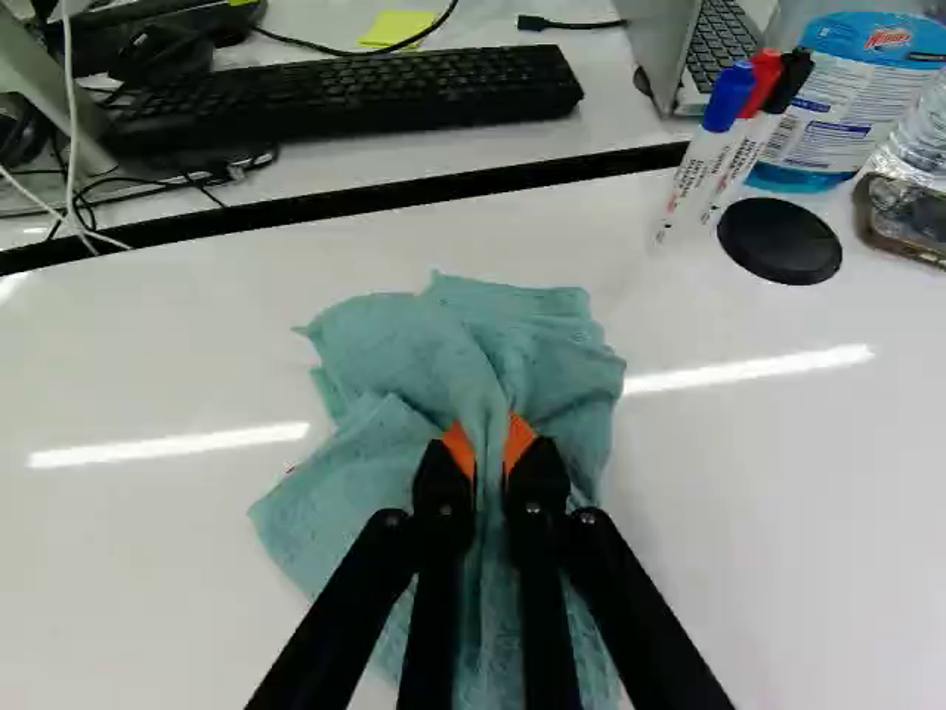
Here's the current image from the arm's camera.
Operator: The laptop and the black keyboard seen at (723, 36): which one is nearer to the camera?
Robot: The laptop.
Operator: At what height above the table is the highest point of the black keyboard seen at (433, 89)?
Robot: 3.5 centimetres.
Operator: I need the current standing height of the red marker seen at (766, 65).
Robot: 11.7 centimetres.
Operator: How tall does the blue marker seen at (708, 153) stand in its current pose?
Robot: 11.3 centimetres.
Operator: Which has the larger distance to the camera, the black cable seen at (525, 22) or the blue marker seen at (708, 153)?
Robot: The black cable.
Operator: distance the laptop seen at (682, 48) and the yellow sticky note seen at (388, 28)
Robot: 36.4 centimetres.
